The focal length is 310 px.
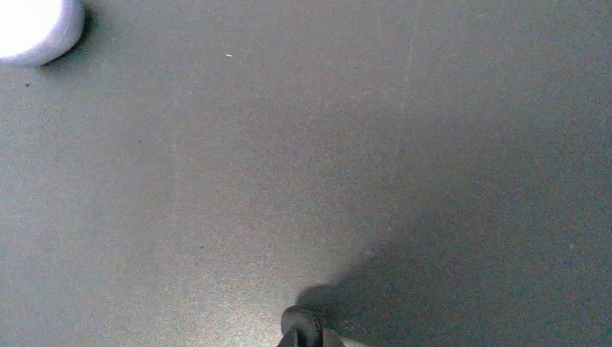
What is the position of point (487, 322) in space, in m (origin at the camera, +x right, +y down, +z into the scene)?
(0.062, 0.049, 0.103)

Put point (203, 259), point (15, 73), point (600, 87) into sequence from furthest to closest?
point (15, 73) > point (203, 259) > point (600, 87)

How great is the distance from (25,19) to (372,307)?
0.740 feet

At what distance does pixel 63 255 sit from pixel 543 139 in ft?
0.747

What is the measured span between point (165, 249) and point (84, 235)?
55mm

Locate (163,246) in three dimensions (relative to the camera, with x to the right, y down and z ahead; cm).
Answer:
(-6.6, 3.4, 14.8)

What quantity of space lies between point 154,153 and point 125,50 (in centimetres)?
6.6

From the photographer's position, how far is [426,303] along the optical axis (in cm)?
10.9

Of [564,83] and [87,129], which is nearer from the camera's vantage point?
[564,83]

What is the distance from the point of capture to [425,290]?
0.361 feet

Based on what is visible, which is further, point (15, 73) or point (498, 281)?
point (15, 73)

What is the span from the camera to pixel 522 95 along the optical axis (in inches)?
4.28

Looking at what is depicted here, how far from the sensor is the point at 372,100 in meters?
0.126

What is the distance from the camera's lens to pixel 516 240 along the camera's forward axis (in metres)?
0.104

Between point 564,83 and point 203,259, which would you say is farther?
point 203,259

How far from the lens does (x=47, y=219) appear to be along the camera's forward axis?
0.176m

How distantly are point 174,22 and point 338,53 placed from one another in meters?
0.094

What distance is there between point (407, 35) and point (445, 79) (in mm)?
24

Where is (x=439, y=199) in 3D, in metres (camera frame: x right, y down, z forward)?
(0.049, 0.009, 0.113)

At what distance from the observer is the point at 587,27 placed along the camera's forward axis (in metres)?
0.105

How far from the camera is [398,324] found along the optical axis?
0.111m

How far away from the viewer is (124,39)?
0.576 ft

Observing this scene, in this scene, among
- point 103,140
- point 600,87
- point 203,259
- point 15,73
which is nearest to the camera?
point 600,87
